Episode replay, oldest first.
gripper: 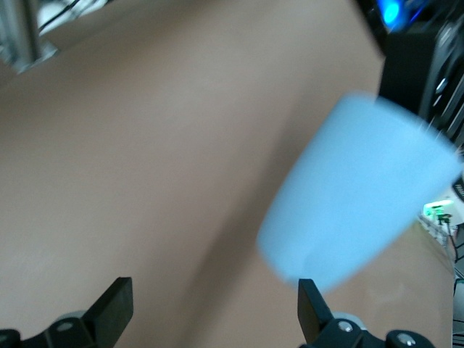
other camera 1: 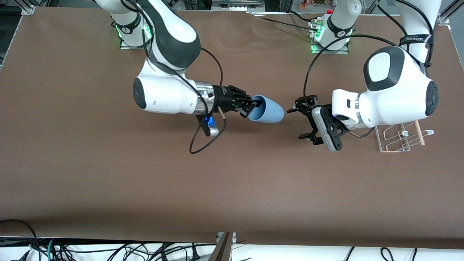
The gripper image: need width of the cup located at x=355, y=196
8.8 centimeters
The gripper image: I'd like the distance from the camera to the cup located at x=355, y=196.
18.5 centimeters
